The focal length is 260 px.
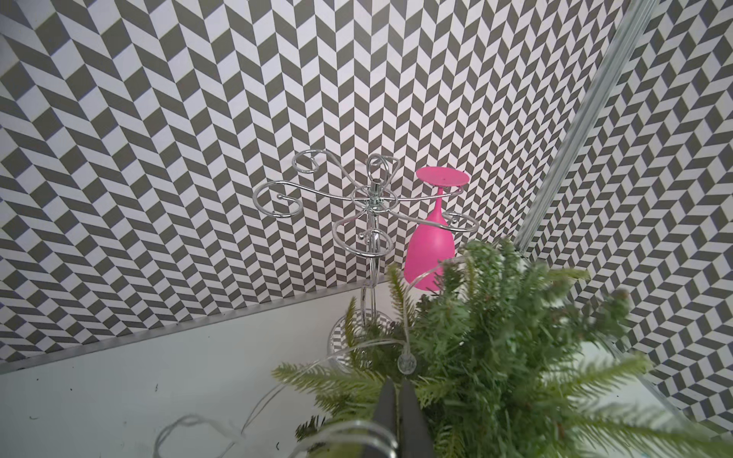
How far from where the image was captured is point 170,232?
43.5 cm

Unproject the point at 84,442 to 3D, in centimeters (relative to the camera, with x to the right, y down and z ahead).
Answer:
(-41.8, 28.3, 36.8)

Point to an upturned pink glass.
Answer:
(431, 245)

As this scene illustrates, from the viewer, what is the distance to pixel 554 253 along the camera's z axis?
71.6cm

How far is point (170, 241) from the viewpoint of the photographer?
443 mm

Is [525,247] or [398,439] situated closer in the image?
[398,439]

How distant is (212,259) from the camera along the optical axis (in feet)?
1.610

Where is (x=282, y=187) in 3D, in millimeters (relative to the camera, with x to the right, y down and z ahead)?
(-161, -75, 455)

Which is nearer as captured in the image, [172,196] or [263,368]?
[172,196]

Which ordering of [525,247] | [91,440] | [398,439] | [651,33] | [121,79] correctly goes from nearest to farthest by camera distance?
[398,439] < [121,79] < [91,440] < [651,33] < [525,247]

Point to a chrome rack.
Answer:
[373, 198]

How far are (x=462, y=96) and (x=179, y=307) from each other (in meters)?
0.674

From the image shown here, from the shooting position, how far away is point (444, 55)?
413 mm

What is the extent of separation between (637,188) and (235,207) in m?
0.786

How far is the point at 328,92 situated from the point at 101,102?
0.928 ft

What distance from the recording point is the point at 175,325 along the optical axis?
1.669 feet

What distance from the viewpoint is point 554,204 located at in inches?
27.31

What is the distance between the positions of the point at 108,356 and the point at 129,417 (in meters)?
0.131

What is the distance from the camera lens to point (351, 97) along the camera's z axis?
0.408 metres
